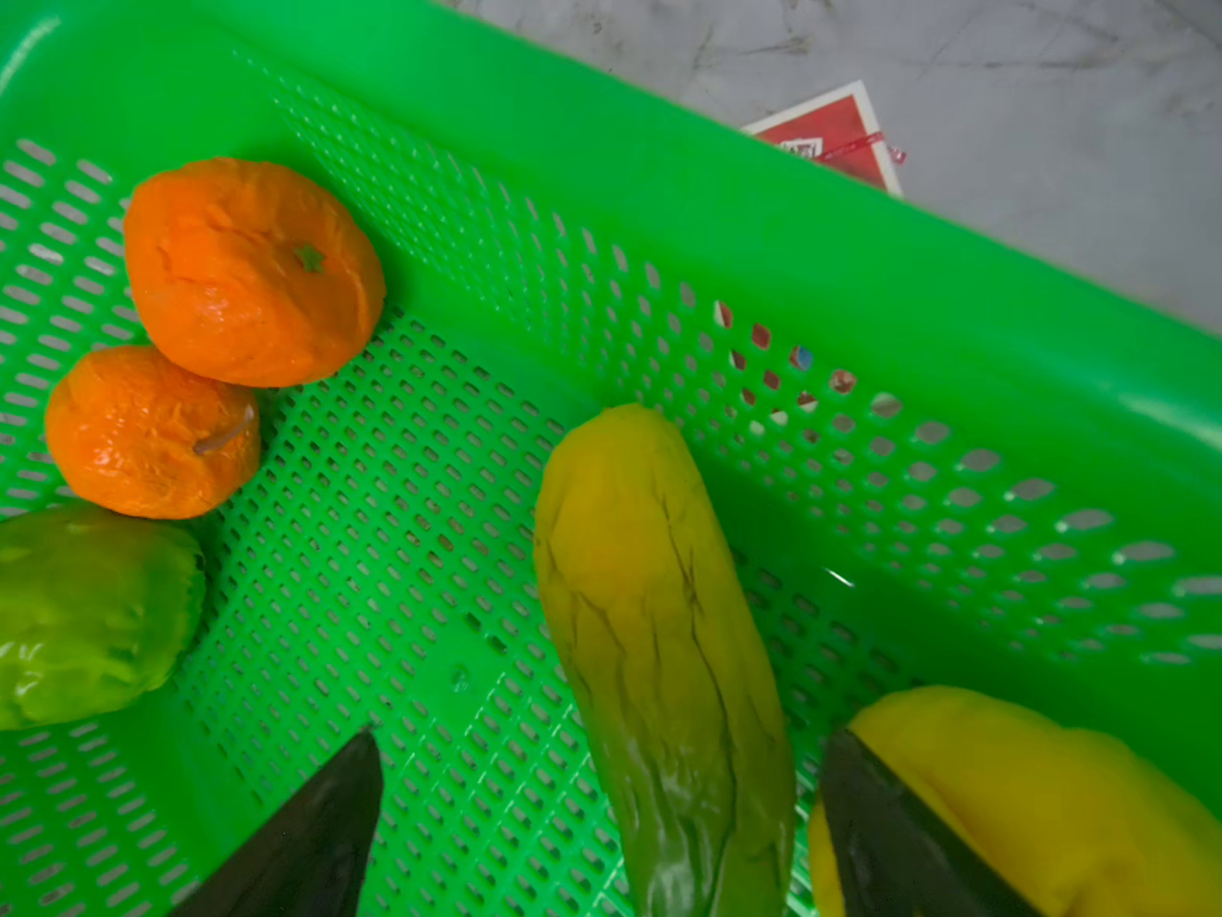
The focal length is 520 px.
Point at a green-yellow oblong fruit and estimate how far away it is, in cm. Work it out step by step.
Pixel: (662, 645)
Opposite edges: (577, 704), (765, 646)
Size in pixels = sqrt((765 - 577)^2 + (704 - 646)^2) = 197 px
Actual size ≈ 4.4 cm
Distance from the camera = focal length * actual size / size in pixels = 520 * 4.4 / 197 = 11.6 cm
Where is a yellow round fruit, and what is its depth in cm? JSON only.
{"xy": [1036, 807], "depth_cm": 8.9}
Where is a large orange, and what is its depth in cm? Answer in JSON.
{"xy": [253, 271], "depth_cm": 15.0}
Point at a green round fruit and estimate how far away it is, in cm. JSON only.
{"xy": [46, 617], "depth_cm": 15.4}
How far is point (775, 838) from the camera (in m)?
0.108
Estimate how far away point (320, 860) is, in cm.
7.3
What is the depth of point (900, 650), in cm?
14.1
